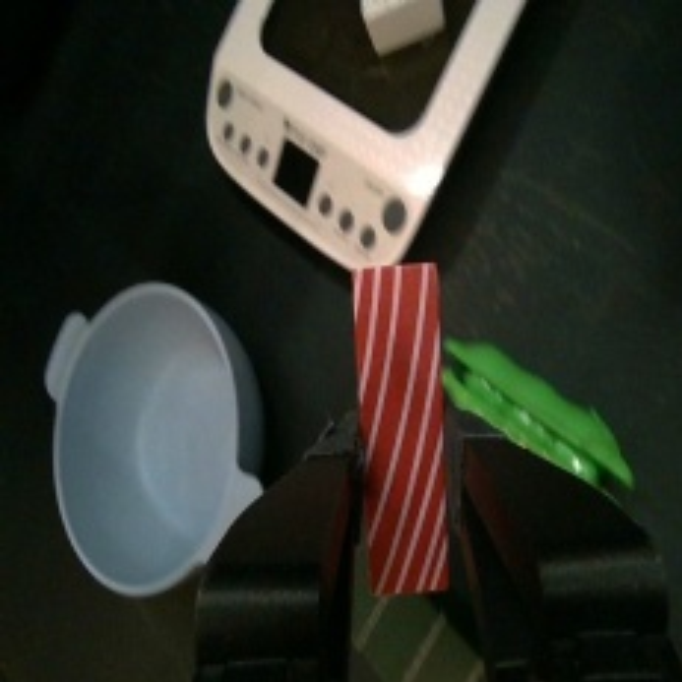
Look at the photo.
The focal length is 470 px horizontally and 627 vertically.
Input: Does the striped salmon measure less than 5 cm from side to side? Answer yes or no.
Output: yes
